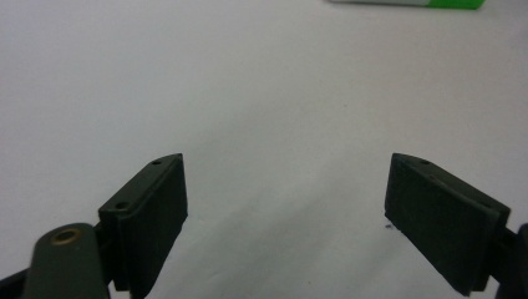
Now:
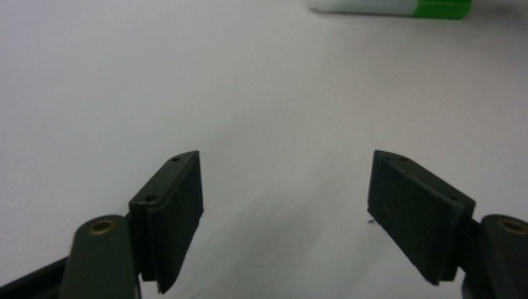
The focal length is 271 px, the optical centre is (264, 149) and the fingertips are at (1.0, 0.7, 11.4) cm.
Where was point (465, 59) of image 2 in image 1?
[480, 49]
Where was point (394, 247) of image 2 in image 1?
[416, 253]
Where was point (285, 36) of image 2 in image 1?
[299, 26]
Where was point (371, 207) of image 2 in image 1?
[389, 212]
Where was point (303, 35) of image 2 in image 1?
[317, 25]
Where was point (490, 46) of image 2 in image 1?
[506, 36]
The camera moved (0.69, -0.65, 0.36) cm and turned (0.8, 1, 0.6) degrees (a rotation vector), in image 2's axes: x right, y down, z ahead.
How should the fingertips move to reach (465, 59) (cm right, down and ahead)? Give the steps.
Same point in image 1: (480, 49)
Lens distortion: small
Without the rotation = (480, 49) rotated by (-0.8, -1, -0.6) degrees = (470, 52)
Disparity in y = 52 - 59 = -7 px, too small to triangulate
Estimated depth: about 19.4 cm
Right of the camera: about 14.6 cm
Down from the camera: about -6.5 cm
Offset = (right, down, depth) - fingertips = (14.6, -6.5, 19.4) - (1.0, 0.7, 11.4) = (13.6, -7.2, 8.0) cm
Would the fingertips close on that exact spot? no
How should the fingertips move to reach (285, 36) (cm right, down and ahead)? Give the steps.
Same point in image 1: (299, 26)
Lens distortion: small
Without the rotation = (299, 26) rotated by (-0.8, -1, -0.6) degrees = (293, 30)
Disparity in x = 293 - 285 = 8 px, too small to triangulate
Estimated depth: about 20.8 cm
Right of the camera = (x - centre x) * depth / focal length = (285 - 264) * 20.8 / 271 = 1.6 cm
Down from the camera = (y - centre y) * depth / focal length = (36 - 149) * 20.8 / 271 = -8.7 cm
Offset = (right, down, depth) - fingertips = (1.6, -8.7, 20.8) - (1.0, 0.7, 11.4) = (0.6, -9.4, 9.4) cm
Would the fingertips close on that exact spot? no
